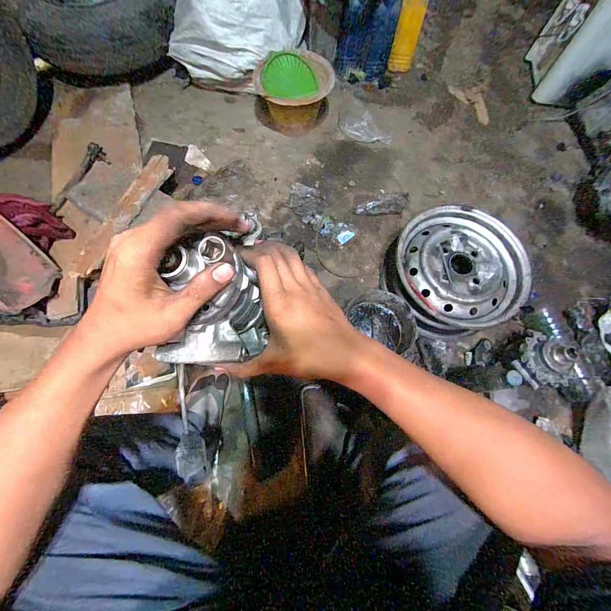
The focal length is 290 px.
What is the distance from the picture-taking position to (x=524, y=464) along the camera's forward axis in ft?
0.782

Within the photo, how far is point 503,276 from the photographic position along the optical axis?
75.5 cm

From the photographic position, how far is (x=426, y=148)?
1058 millimetres

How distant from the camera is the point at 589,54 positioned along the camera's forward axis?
3.012 ft

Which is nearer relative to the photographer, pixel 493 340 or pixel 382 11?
pixel 493 340

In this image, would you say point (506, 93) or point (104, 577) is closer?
point (104, 577)

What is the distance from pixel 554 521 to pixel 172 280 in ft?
1.171

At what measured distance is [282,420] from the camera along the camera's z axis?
75.6 centimetres

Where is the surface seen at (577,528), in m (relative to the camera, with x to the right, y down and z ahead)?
(0.212, 0.174, 0.225)

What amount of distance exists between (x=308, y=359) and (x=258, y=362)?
1.94 inches

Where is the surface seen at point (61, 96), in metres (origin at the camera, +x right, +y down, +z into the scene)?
(-0.837, -0.715, 0.991)

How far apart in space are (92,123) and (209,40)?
18.94 inches

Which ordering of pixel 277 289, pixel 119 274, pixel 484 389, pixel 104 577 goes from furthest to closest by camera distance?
pixel 484 389, pixel 104 577, pixel 277 289, pixel 119 274

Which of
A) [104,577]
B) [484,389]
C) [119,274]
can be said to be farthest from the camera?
[484,389]

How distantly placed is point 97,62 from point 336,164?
36.08 inches

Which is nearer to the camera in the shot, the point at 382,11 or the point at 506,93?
the point at 382,11

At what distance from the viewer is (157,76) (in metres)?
1.096

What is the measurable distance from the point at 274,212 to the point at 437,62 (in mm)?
990

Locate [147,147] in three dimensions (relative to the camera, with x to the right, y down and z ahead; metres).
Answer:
(-0.538, -0.538, 0.986)

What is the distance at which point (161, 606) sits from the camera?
320 mm

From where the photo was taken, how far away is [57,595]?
26.2 centimetres

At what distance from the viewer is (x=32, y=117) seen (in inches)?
38.13

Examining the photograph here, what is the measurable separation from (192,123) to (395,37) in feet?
2.640
